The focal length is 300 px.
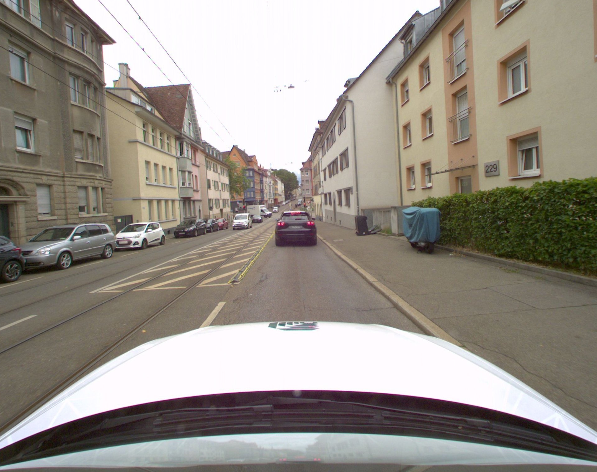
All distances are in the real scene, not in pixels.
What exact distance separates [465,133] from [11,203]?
20.0 m

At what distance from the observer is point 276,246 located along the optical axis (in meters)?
14.4

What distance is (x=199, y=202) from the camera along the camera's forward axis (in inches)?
1548

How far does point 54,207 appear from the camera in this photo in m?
15.3

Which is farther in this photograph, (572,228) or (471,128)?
(471,128)

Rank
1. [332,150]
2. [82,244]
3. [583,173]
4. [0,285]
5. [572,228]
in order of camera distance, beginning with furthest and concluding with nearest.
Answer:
[332,150] → [82,244] → [0,285] → [583,173] → [572,228]

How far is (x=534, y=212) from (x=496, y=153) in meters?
5.89

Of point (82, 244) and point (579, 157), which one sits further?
point (82, 244)

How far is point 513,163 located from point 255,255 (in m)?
9.28

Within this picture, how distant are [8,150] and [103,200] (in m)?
6.74

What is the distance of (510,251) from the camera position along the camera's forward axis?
22.4 ft

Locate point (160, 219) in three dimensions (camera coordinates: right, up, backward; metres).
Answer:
(-12.90, 1.55, -27.55)

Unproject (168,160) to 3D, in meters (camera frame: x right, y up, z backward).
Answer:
(-13.14, 7.47, -29.31)

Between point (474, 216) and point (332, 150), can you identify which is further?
point (332, 150)

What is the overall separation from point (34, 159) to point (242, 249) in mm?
11229

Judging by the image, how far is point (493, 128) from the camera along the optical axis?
1059cm

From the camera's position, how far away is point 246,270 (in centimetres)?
813

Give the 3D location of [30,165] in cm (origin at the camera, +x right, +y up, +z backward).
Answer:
(-1303, 338, -1391)

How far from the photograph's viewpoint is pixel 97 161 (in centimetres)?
1860

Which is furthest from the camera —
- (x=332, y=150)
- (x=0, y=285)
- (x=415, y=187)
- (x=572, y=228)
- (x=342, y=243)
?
(x=332, y=150)

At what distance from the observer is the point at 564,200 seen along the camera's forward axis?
5.20 m

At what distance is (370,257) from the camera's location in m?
9.42

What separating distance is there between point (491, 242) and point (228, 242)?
13715 mm
